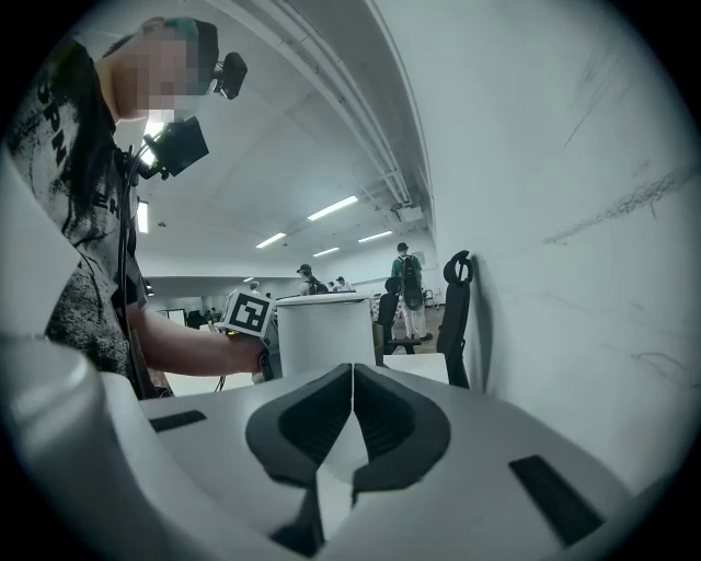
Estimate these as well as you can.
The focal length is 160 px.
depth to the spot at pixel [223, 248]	441.0 cm.
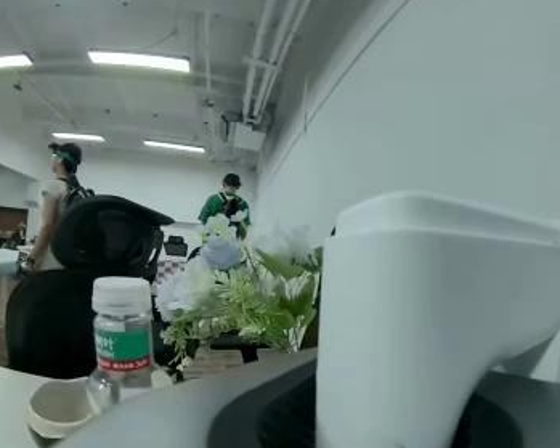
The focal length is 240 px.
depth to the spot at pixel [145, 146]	529.4 cm.
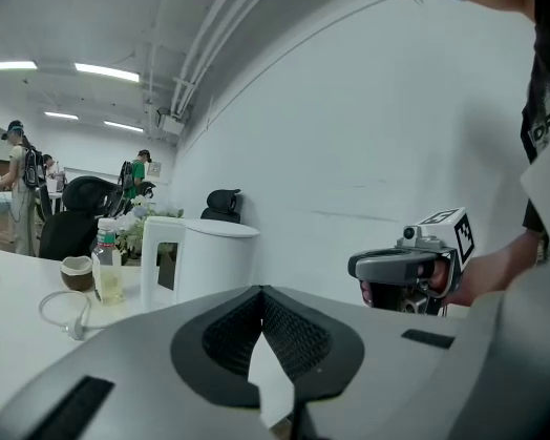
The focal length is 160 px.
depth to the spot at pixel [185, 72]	148.0 cm.
